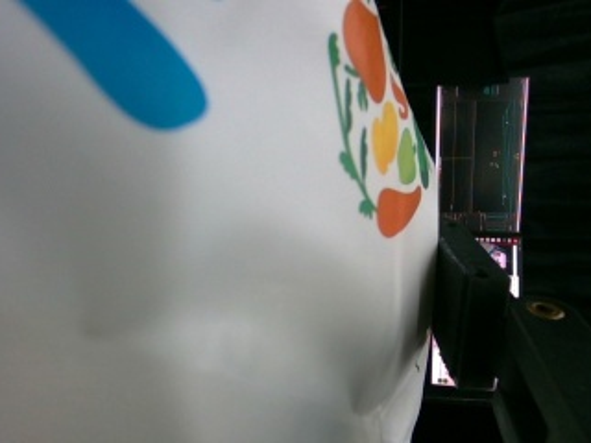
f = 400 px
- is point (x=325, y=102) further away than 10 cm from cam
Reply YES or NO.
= NO
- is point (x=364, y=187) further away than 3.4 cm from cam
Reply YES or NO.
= YES
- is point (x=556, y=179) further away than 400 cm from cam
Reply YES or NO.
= NO
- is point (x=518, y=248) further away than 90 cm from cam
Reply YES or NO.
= YES
